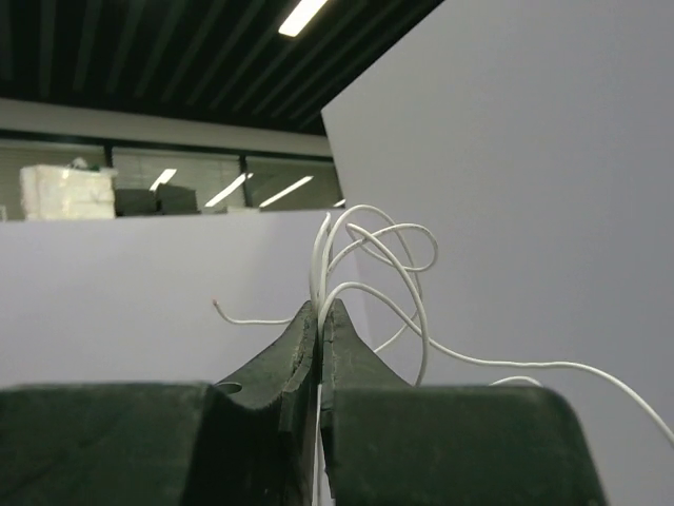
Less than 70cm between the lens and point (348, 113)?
No.
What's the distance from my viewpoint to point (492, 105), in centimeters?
64.5cm or so.
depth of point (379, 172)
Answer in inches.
Estimated at 33.8in.
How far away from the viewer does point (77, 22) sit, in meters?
Somewhere near 3.031m.
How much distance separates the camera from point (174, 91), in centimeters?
Roughly 397.0cm.
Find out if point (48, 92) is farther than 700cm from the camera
No.
